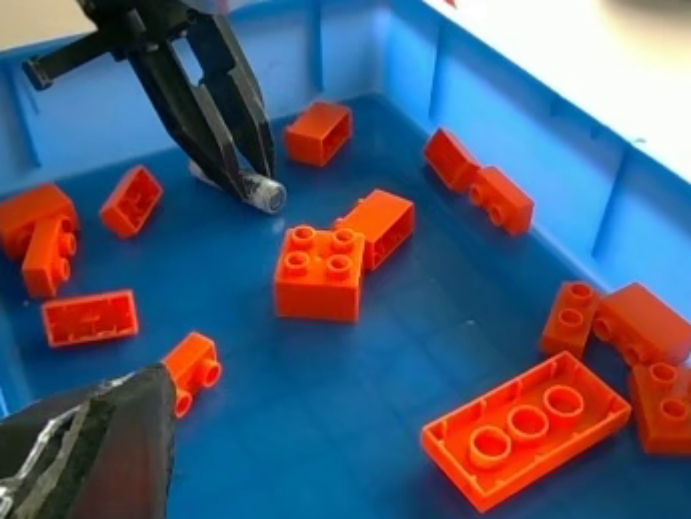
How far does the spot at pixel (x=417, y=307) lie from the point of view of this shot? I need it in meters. 0.298
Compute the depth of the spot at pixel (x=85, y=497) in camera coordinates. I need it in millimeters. 68
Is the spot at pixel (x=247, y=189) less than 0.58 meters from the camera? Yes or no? Yes
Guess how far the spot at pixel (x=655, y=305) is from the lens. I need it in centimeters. 27.6
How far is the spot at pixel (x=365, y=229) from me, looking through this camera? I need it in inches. 12.0
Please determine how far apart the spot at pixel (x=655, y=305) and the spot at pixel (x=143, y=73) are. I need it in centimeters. 20.8
